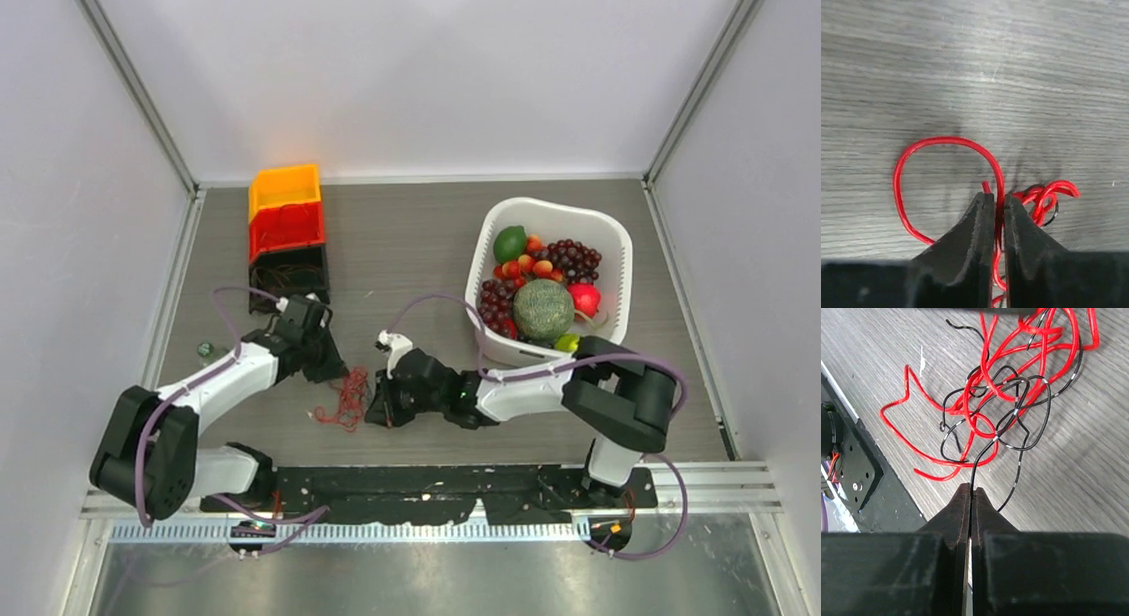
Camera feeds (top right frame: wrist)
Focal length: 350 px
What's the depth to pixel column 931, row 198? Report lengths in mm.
Approx. 159 mm.
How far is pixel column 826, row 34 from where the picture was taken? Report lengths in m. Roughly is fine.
Approx. 0.12 m.
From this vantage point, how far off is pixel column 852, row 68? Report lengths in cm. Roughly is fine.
Approx. 12 cm.
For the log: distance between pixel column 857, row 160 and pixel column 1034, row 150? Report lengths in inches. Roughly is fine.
Approx. 3 in.
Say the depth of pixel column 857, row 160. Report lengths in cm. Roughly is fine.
Approx. 14 cm.
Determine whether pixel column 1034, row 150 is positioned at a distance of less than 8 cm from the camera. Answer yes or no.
No.
